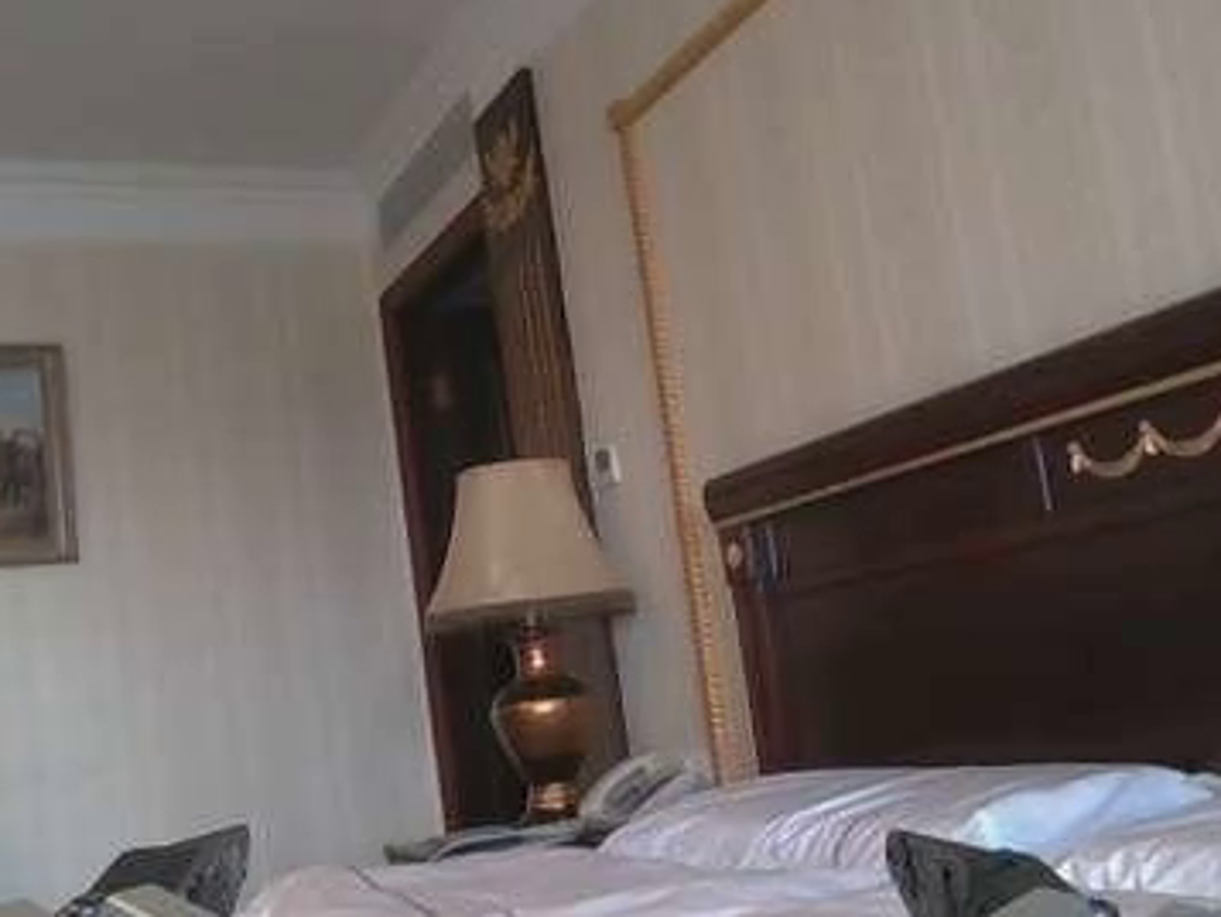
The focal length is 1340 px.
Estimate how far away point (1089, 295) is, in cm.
168.1
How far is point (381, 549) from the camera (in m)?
4.050
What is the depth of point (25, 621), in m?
3.621
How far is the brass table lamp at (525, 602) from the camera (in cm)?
274.4
